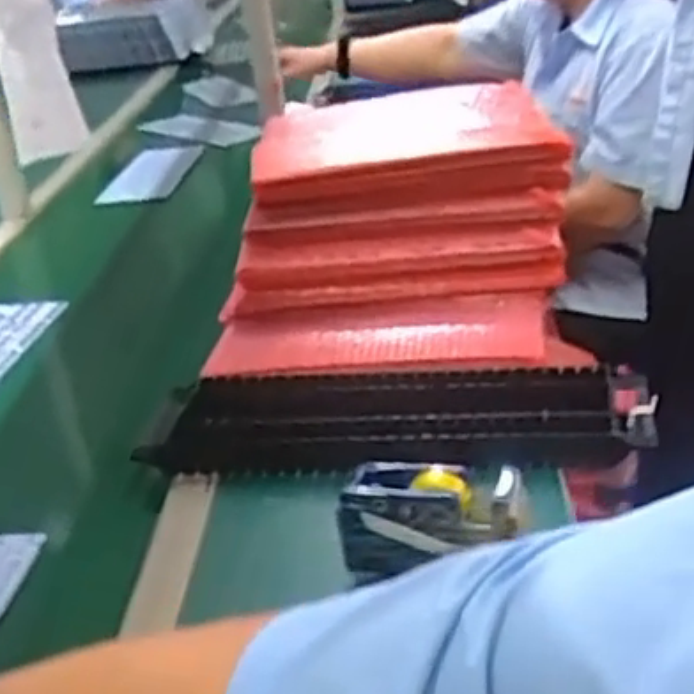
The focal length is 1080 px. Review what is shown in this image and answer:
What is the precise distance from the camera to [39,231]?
1.776 meters

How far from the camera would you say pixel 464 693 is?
0.310 metres

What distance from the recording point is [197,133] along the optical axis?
2.224 metres

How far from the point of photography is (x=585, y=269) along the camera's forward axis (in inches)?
67.90

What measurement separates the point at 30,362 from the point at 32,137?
0.641 meters

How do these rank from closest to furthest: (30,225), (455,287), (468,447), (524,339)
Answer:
(468,447) → (524,339) → (455,287) → (30,225)

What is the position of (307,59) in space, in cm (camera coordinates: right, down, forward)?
(-6.7, -49.2, 190.3)

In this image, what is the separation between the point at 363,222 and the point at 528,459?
1.277 ft

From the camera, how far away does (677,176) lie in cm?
122.2

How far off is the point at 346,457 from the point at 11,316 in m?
0.639

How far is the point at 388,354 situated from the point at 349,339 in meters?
0.055

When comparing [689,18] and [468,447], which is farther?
[689,18]

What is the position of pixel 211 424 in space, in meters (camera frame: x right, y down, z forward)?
(-0.124, 0.071, 1.000)

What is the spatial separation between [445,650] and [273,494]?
0.626m

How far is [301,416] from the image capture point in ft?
3.251

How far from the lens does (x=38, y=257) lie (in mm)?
1783

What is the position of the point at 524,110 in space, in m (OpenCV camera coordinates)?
(0.215, -0.284, 1.317)

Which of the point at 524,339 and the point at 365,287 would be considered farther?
the point at 365,287

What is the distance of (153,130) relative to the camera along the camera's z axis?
7.363 feet

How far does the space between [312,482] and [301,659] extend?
600 mm

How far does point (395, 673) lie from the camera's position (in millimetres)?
332

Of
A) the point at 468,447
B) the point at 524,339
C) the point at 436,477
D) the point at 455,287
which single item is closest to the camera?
the point at 436,477

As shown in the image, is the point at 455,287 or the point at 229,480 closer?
the point at 229,480
